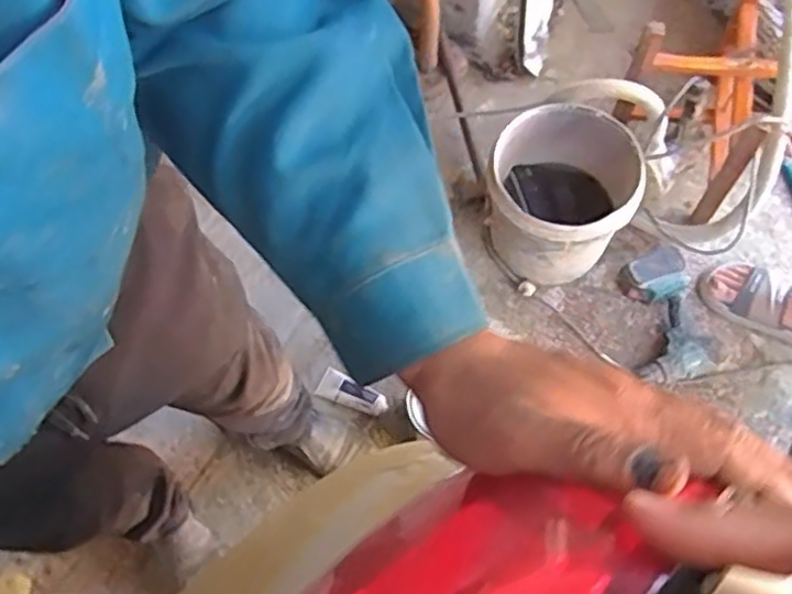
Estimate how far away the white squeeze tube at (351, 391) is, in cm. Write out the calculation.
Endpoints: (320, 378), (384, 412)
True size ≈ 13.4 cm
Size in the image = √((384 − 320)² + (412 − 378)²) = 72 px
Focal length ≈ 750 px
Depth = focal length × true size / size in the image = 750 × 13.4 / 72 = 139.6 cm
